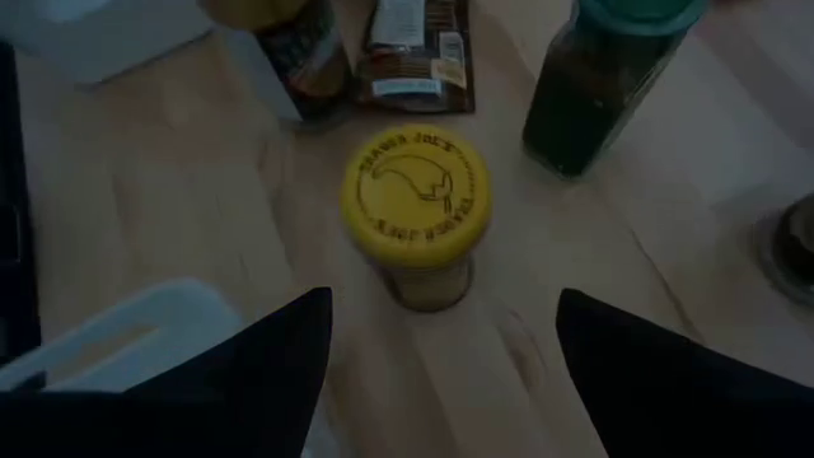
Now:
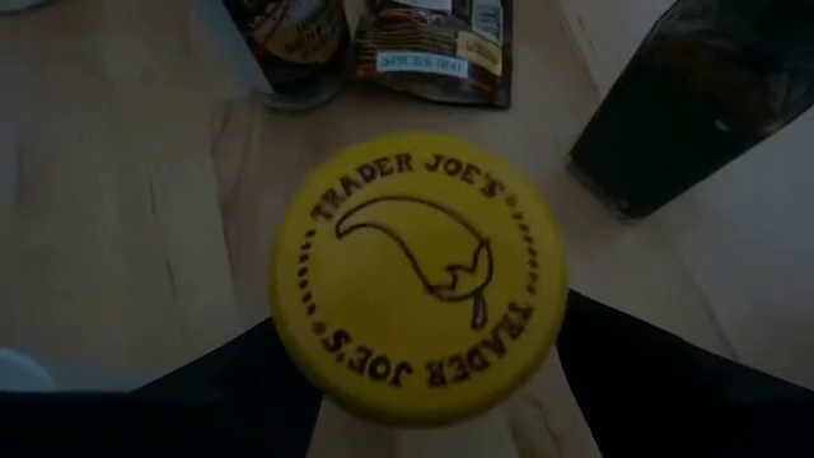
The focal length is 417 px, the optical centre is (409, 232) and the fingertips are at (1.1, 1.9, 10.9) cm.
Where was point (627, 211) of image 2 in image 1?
[564, 172]
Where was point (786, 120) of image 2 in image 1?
[633, 94]
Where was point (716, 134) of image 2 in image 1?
[597, 108]
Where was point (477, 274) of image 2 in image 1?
[445, 187]
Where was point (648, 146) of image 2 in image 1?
[564, 124]
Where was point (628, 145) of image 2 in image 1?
[553, 125]
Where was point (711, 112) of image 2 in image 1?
[590, 96]
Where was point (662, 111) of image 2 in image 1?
[565, 99]
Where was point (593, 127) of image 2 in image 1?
[531, 117]
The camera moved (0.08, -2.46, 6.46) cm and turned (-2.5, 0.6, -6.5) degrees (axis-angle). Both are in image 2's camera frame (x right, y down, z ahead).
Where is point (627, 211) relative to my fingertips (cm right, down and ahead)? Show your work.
Match in image 1: (564, 172)
Lens distortion: small
With the camera's turn undone = (564, 172) rotated by (2.5, -0.6, 6.5) degrees = (567, 171)
Shift in x = 567 - 627 = -60 px
Pixels from centre = 567 - 409 = 158 px
Depth = (focal length * move right - pixels from centre * move ahead) / shift = (417 * 0.08 - 158 * 6.46) / (-60) = (33.36 - 1020.68) / (-60) = -987.32 / (-60) = 16.5 cm
Right of the camera = (x - centre x) * depth / focal length = (627 - 409) * 16.5 / 417 = 8.6 cm
Down from the camera = (y - centre y) * depth / focal length = (211 - 232) * 16.5 / 417 = -0.8 cm
Offset = (right, down, depth) - fingertips = (8.6, -0.8, 16.5) - (1.1, 1.9, 10.9) = (7.5, -2.7, 5.6) cm
Between the fingers? no
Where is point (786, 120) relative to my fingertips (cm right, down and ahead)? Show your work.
Match in image 1: (633, 94)
Lens distortion: small
With the camera's turn undone = (633, 94) rotated by (2.5, -0.6, 6.5) degrees = (646, 101)
Shift in x = 646 - 786 = -140 px
Pixels from centre = 646 - 409 = 237 px
Depth = (focal length * move right - pixels from centre * move ahead) / shift = (417 * 0.08 - 237 * 6.46) / (-140) = (33.36 - 1531.02) / (-140) = -1497.66 / (-140) = 10.7 cm
Right of the camera = (x - centre x) * depth / focal length = (786 - 409) * 10.7 / 417 = 9.7 cm
Down from the camera = (y - centre y) * depth / focal length = (120 - 232) * 10.7 / 417 = -2.9 cm
Offset = (right, down, depth) - fingertips = (9.7, -2.9, 10.7) - (1.1, 1.9, 10.9) = (8.6, -4.8, -0.2) cm
Between the fingers? no
